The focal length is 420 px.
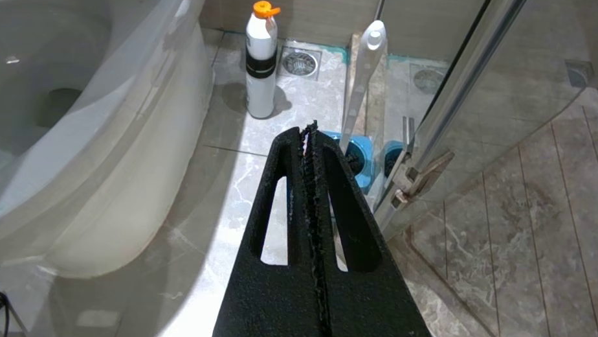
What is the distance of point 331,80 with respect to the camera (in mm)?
1019

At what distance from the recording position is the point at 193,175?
0.84 meters

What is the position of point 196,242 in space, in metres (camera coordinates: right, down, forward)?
(-0.193, 0.138, 0.767)

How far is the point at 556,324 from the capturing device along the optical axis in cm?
73.3

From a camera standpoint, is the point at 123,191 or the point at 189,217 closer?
the point at 123,191

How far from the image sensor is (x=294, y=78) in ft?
3.32

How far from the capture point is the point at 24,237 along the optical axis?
0.39 m

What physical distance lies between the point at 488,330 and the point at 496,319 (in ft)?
0.09

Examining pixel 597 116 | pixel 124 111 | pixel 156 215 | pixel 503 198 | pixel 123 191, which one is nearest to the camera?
pixel 124 111

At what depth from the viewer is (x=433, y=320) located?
707mm

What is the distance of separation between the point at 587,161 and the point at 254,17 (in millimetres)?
757

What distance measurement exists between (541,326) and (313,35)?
777 mm

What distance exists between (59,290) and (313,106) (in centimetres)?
63.7

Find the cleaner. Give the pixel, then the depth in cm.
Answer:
(261, 58), 77.7 cm

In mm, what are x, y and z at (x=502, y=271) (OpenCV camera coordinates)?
(360, 183, 776)

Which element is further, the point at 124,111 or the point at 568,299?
the point at 568,299

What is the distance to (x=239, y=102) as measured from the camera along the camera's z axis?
0.95 metres

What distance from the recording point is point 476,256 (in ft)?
2.58
